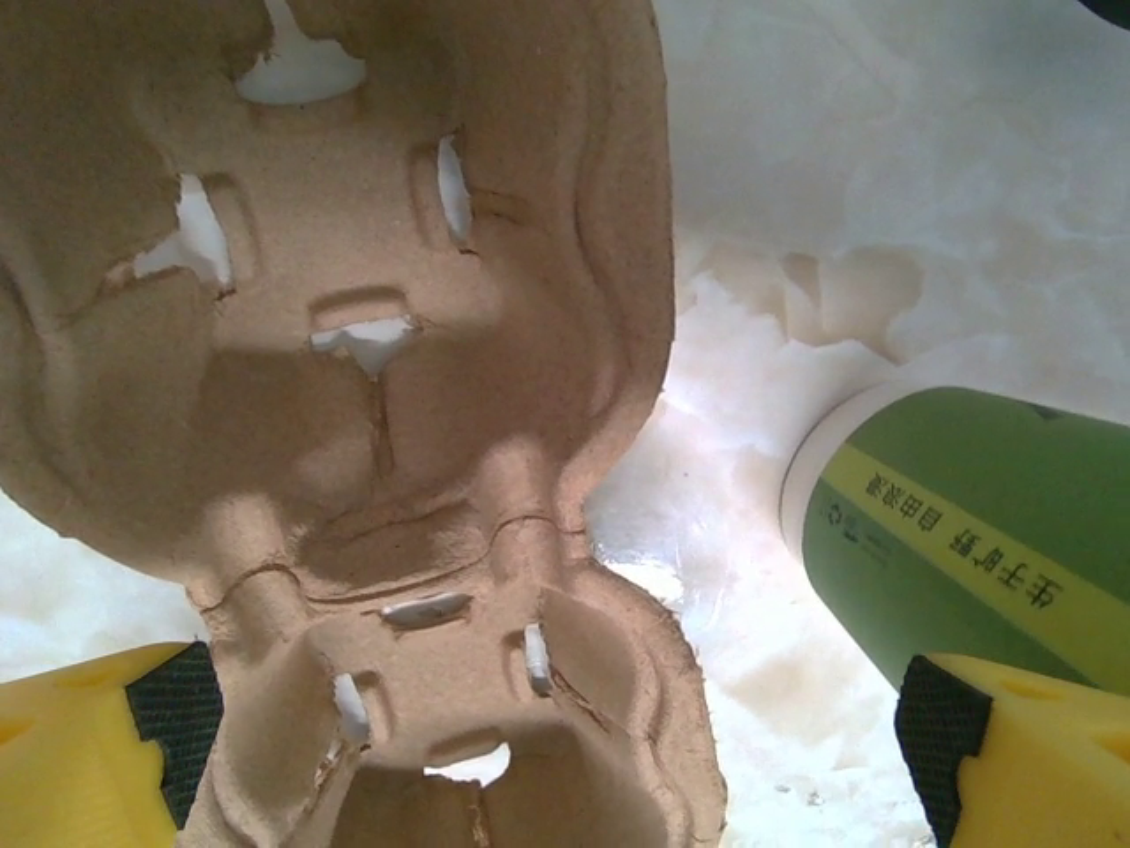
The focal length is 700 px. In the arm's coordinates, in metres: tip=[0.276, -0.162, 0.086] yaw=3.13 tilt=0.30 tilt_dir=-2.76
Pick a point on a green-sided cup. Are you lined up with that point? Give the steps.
Green-sided cup: pixel (989, 530)
Where the gripper would land: (505, 553)
Gap right in the picture ≈ 0.081 m
Gap up in the picture ≈ 0.008 m
Picture right, in the arm's axes = (cos(yaw), sin(yaw)) = (cos(3.13), sin(3.13)) = (-1.000, 0.012)
Picture up, in the arm's axes = (-sin(yaw), cos(yaw)) = (-0.012, -1.000)
Move = gap right × picture right + gap up × picture up = 0.081 × (-1.000, 0.012) + 0.008 × (-0.012, -1.000) = (-0.081, -0.007) m
New position = tip + move = (0.276, -0.162) + (-0.081, -0.007) = (0.195, -0.169) m
Length of the move = √((-0.081)² + (-0.007)²) = 0.081 m
Lined up (within 0.02 m)? 0.081 ≥ 0.02, so no
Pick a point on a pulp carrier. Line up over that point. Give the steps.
Pulp carrier: pixel (406, 407)
Where the gripper would land: (505, 553)
Gap right in the picture ≈ -0.014 m
Gap up in the picture ≈ 0.023 m
Picture right, in the arm's axes = (cos(yaw), sin(yaw)) = (cos(3.13), sin(3.13)) = (-1.000, 0.012)
Picture up, in the arm's axes = (-sin(yaw), cos(yaw)) = (-0.012, -1.000)
Move = gap right × picture right + gap up × picture up = -0.014 × (-1.000, 0.012) + 0.023 × (-0.012, -1.000) = (0.014, -0.023) m
New position = tip + move = (0.276, -0.162) + (0.014, -0.023) = (0.290, -0.185) m
Length of the move = √(0.014² + (-0.023)²) = 0.027 m
Lined up before the move (within 0.02 m)? 0.027 ≥ 0.02, so no
